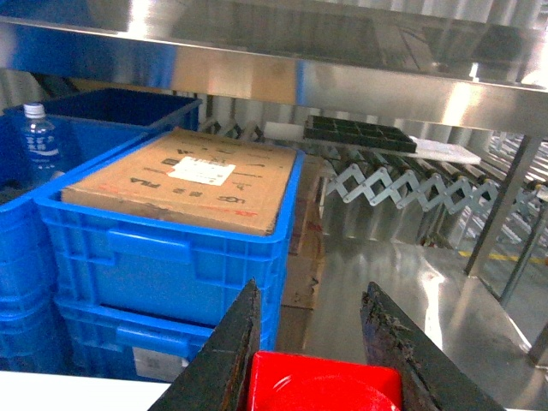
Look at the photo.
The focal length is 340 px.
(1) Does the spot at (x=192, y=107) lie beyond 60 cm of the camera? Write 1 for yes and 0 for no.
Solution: 1
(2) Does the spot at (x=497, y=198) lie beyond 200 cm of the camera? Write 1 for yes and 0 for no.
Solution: 0
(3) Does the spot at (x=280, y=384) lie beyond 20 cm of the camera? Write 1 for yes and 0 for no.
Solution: 0
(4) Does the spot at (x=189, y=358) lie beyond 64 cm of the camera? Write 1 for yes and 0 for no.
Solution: 0
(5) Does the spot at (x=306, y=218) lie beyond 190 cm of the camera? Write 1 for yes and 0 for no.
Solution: 0
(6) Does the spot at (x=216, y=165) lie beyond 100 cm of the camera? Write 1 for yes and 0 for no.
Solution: 0
